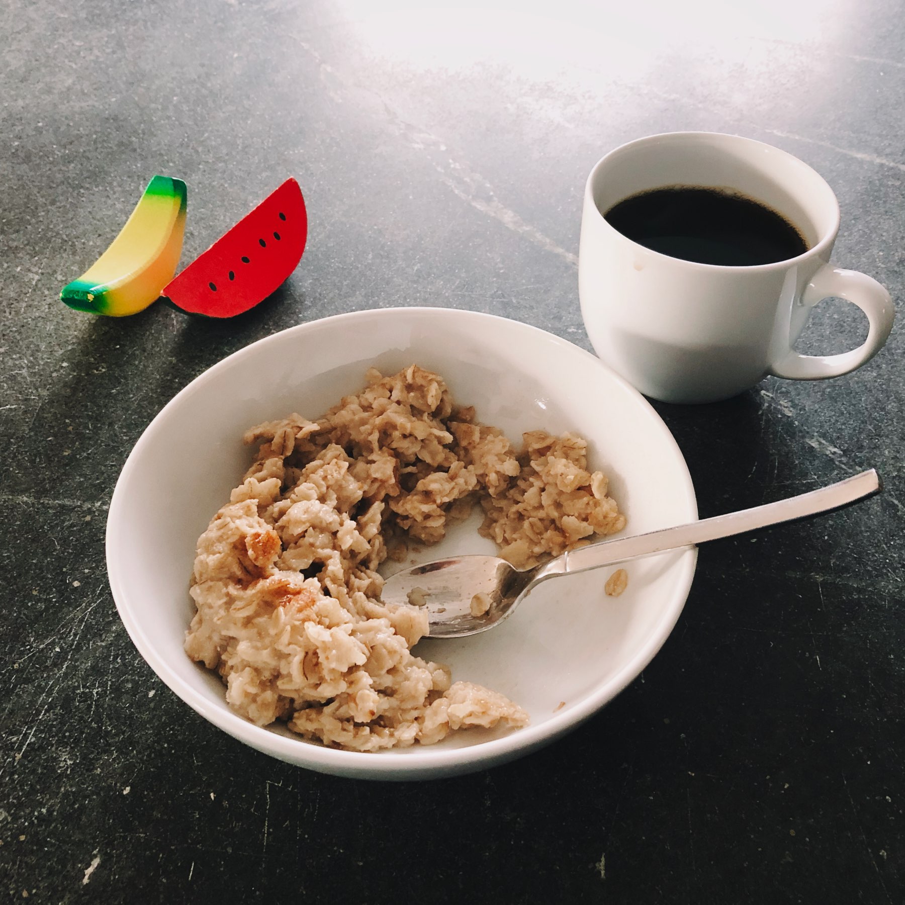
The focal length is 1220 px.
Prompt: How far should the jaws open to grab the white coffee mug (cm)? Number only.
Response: 9.0

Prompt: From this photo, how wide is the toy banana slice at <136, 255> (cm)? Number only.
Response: 2.8

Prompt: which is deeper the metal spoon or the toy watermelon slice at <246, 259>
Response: toy watermelon slice

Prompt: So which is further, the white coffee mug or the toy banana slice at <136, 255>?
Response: toy banana slice

